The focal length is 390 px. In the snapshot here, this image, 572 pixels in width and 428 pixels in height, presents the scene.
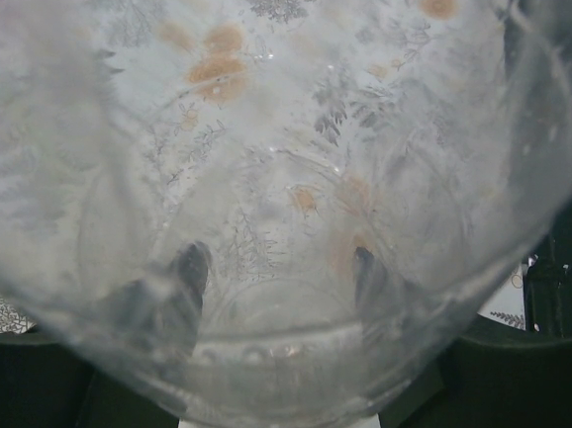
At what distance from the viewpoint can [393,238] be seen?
271mm

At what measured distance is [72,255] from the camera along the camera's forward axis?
24.1 cm

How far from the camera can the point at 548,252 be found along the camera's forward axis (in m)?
0.267

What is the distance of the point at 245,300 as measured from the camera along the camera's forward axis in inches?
9.46

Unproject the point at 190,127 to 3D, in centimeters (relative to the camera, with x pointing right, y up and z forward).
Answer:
(-6.8, 6.2, 27.4)

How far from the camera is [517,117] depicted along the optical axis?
32.5cm

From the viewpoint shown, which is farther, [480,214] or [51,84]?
[480,214]

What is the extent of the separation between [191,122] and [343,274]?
150mm

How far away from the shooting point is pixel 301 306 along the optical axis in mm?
242

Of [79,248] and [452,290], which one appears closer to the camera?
[79,248]

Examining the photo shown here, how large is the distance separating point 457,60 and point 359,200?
166 millimetres

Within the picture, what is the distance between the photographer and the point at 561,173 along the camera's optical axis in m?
0.315

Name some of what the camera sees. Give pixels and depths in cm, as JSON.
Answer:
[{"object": "bottle", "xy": [291, 168], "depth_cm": 26.9}]

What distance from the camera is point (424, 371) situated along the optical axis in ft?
0.244

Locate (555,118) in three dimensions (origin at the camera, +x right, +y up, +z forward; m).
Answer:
(0.230, 0.082, 0.329)

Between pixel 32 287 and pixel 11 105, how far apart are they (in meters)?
0.132

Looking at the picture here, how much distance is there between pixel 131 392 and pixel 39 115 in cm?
25.6

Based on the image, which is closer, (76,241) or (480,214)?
(76,241)
